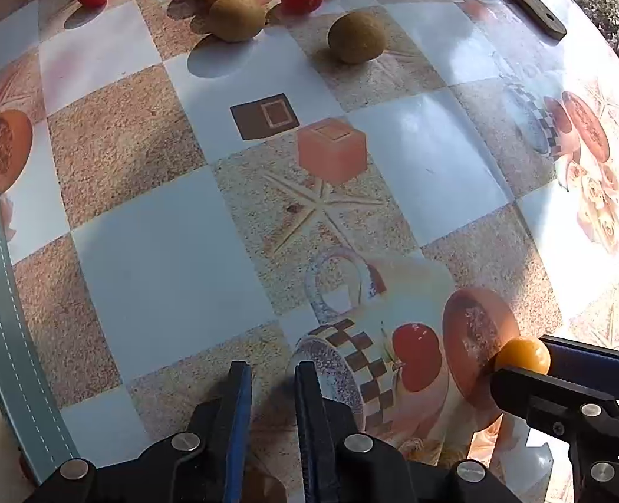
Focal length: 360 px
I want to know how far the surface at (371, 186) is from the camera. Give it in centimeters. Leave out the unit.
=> 15
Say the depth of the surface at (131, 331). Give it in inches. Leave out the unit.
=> 5
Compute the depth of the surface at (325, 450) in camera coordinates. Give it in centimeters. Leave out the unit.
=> 8
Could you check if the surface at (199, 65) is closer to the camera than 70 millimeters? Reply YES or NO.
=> NO.
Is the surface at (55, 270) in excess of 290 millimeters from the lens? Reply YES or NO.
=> NO.
